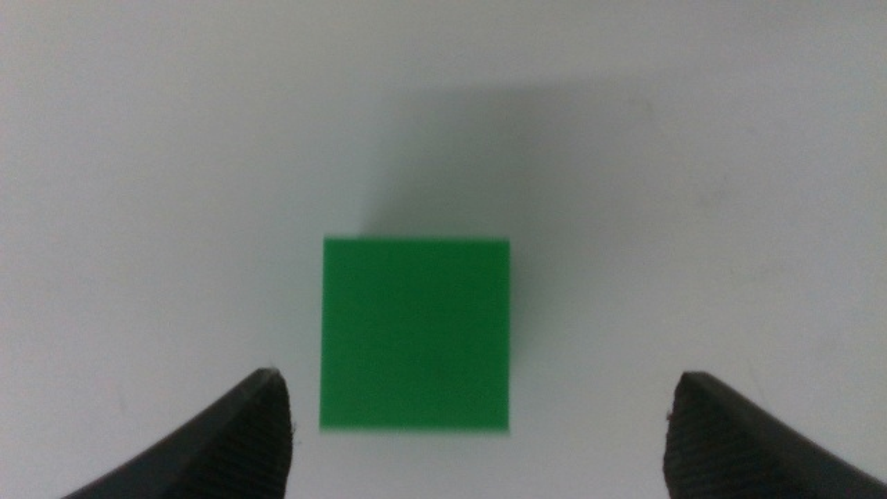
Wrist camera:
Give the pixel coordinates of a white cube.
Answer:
I'd need a view that shows the white cube, and this one doesn't.
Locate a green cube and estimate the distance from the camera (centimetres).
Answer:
415,333, 16.5cm
